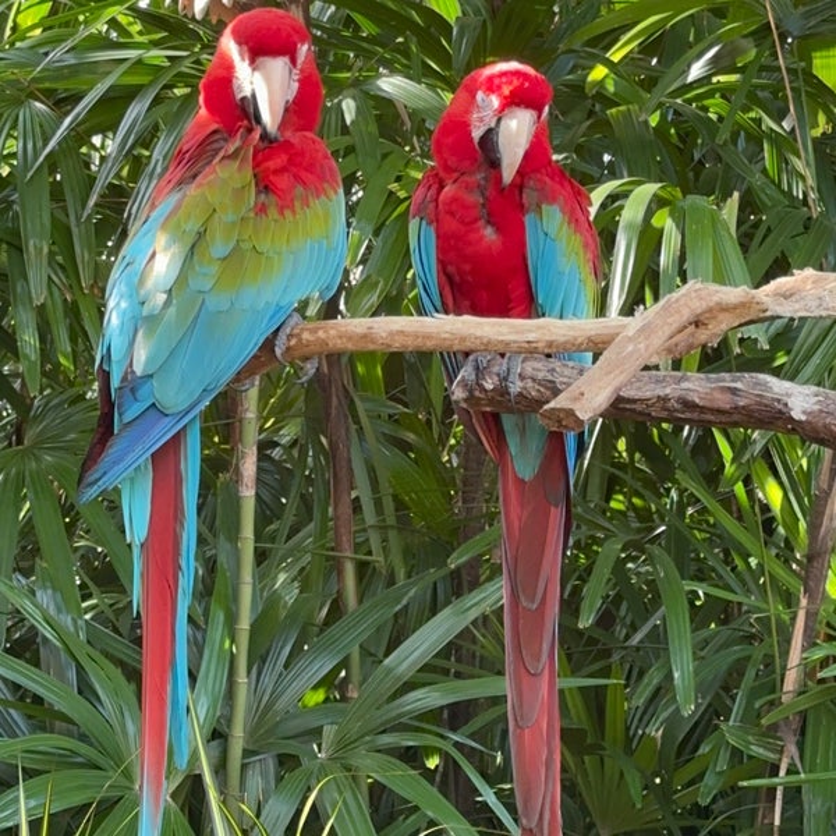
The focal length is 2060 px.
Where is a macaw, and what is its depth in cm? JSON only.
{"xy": [206, 326], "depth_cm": 197.9}
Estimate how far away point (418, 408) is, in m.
2.765
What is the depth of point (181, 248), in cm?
198.5
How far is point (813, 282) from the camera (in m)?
1.775
